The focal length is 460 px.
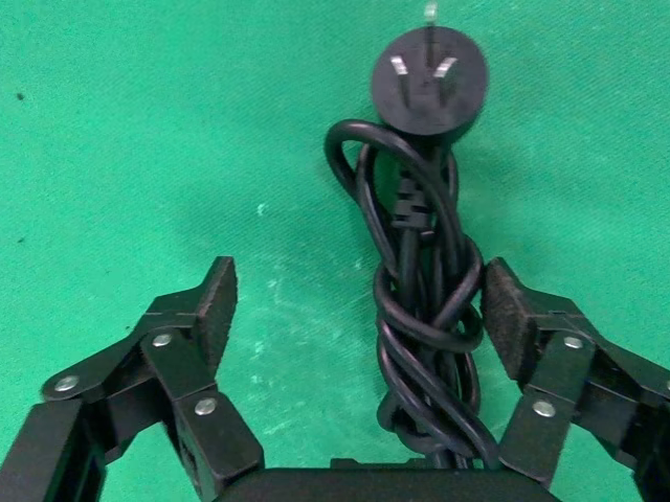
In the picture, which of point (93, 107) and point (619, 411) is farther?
point (93, 107)

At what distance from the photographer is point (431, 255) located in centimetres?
15.6

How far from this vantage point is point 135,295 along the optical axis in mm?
189

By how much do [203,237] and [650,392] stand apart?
0.505ft

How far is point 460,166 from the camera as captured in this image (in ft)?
0.576

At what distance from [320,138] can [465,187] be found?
59mm

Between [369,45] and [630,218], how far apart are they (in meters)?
0.120

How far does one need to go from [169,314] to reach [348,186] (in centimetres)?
7.6

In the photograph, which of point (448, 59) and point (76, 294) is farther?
point (76, 294)

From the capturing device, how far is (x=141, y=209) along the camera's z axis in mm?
184

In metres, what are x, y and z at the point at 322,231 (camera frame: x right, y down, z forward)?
(-0.005, -0.008, 0.182)

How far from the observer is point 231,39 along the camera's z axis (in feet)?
0.570

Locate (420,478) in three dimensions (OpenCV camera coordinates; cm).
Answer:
(1.4, 3.7, 7.4)

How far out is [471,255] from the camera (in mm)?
154

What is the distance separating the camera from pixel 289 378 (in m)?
0.191

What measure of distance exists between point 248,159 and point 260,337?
7.3 centimetres

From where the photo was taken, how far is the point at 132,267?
0.615 ft

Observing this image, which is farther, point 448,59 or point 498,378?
point 498,378

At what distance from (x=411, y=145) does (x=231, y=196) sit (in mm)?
77

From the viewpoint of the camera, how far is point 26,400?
0.198 metres

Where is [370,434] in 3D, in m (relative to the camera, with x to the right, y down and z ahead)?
(0.015, 0.078, 0.193)
